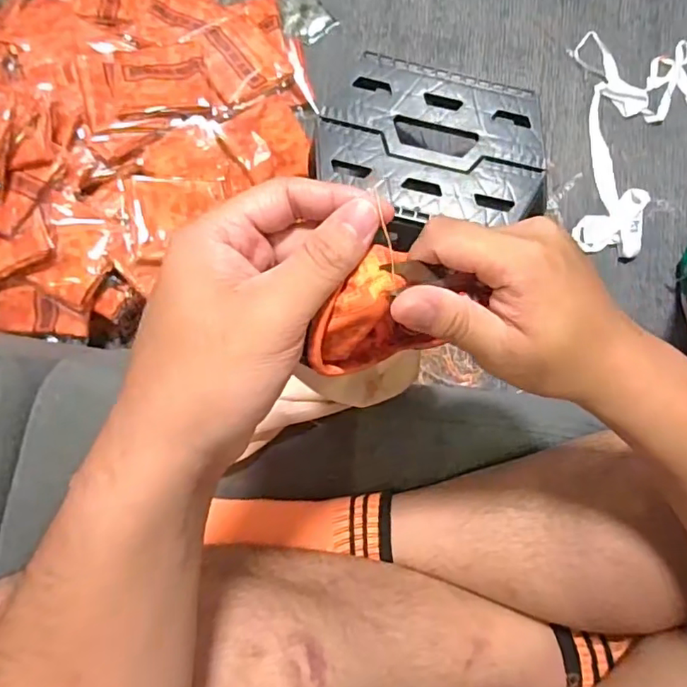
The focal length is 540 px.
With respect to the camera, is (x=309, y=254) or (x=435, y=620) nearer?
(x=309, y=254)

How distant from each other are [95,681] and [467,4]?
0.995 metres

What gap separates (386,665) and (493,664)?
0.081 meters

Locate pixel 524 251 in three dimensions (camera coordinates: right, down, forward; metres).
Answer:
(0.081, -0.041, 0.225)

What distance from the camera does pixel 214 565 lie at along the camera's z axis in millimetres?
362

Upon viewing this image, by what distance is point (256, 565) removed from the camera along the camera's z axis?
372 millimetres

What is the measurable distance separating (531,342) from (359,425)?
231 mm

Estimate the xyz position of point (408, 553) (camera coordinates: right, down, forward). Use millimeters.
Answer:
(54, 154, 414)

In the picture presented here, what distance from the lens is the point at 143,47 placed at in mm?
848

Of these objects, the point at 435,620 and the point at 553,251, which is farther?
the point at 435,620

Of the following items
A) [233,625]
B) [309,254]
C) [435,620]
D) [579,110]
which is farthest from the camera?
[579,110]

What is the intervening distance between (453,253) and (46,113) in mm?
729

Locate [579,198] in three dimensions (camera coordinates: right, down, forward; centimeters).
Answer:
(38.8, -23.7, 81.4)

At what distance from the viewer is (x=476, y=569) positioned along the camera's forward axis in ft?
1.268

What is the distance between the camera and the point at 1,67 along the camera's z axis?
859mm

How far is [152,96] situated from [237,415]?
734 mm

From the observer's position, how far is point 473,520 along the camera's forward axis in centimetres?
39.9

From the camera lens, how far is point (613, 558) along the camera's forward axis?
1.073 ft

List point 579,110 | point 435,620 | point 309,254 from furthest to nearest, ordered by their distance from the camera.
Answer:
point 579,110
point 435,620
point 309,254

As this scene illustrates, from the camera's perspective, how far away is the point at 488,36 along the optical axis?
85.4 centimetres

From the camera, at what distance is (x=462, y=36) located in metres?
0.858

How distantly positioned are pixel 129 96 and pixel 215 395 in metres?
0.747

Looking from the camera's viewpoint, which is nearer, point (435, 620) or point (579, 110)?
point (435, 620)
